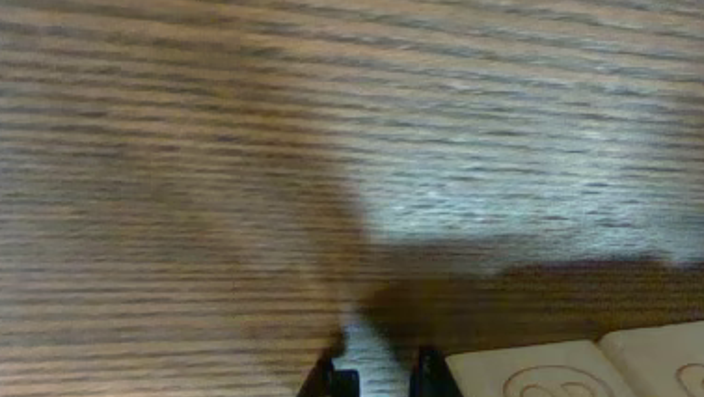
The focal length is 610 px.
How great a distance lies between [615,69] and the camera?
3.21 inches

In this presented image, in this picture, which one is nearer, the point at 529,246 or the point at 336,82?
the point at 336,82

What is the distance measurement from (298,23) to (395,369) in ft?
0.20

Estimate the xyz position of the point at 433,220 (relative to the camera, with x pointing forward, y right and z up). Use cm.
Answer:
(8.7, 1.2, -0.3)

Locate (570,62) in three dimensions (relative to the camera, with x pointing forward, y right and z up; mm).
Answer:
(79, 29, 18)

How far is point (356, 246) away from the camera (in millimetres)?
87

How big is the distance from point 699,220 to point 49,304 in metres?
0.10

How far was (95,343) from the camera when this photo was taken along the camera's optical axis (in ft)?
0.28

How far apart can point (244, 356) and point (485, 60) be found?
0.183ft

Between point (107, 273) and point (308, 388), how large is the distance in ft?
0.10

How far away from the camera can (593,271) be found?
0.10m

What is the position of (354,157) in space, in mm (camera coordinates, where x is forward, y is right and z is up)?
(79, 0, 5)

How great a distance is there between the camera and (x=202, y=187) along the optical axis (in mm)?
77

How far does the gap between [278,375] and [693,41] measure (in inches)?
3.08

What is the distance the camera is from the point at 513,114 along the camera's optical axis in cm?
8.1

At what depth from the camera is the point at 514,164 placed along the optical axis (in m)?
0.09

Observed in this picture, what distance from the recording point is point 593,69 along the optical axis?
81mm

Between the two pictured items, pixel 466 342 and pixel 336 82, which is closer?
pixel 336 82

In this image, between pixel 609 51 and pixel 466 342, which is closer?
pixel 609 51

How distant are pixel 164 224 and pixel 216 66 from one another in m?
0.02

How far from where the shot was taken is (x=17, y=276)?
0.254 feet
